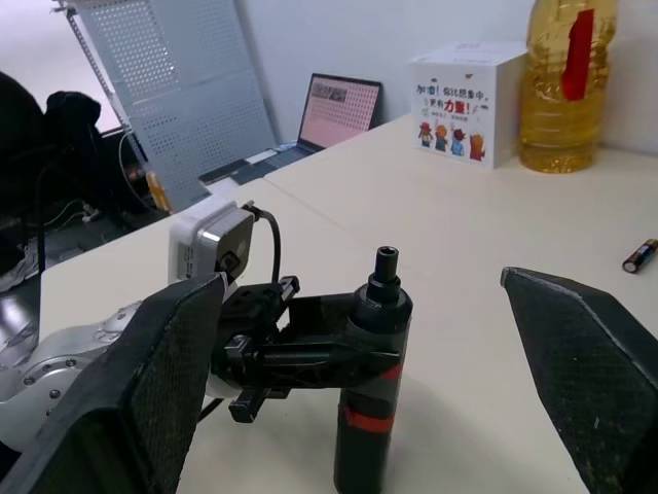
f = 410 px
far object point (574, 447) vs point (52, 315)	Point (52, 315).
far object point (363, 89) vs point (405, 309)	Point (363, 89).
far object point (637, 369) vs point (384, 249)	Point (384, 249).
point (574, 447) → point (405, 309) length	139 mm.
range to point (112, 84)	1299 mm.
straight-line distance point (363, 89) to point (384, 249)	858 mm.
